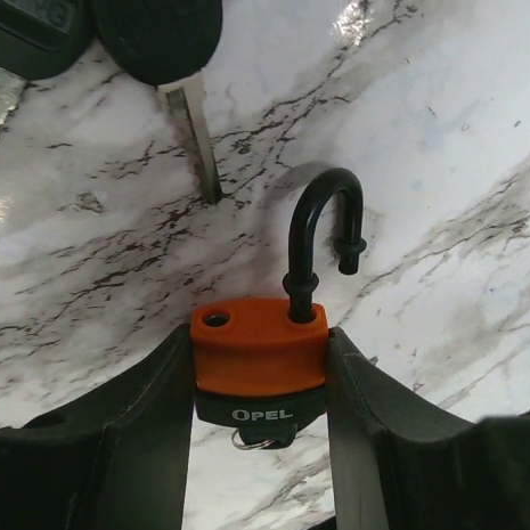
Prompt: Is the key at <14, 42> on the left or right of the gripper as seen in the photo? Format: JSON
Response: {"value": "left"}

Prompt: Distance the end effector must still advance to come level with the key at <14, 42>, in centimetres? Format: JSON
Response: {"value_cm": 0.6}

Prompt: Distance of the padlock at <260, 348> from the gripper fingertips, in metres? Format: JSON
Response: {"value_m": 0.019}

